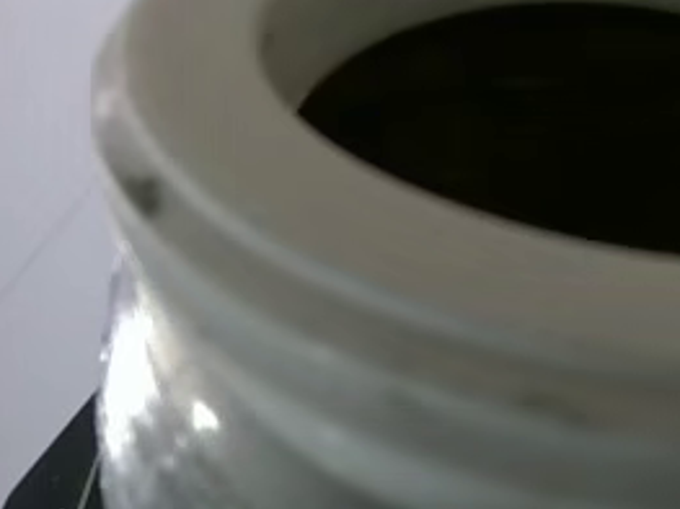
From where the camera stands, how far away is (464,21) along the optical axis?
2.63 inches

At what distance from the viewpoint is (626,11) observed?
6.8 centimetres

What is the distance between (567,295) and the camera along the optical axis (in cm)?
4.5

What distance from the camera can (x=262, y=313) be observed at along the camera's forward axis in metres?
0.049

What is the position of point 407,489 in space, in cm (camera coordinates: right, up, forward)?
(0.3, -1.1, 4.8)

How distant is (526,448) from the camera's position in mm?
44

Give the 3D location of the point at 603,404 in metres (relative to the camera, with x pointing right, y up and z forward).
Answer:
(0.011, -0.006, 0.043)

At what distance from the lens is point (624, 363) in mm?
43

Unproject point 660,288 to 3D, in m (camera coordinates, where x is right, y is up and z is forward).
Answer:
(0.015, -0.002, 0.045)

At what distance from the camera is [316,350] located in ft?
0.156

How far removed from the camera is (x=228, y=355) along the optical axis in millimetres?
51

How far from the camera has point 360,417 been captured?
0.157 feet
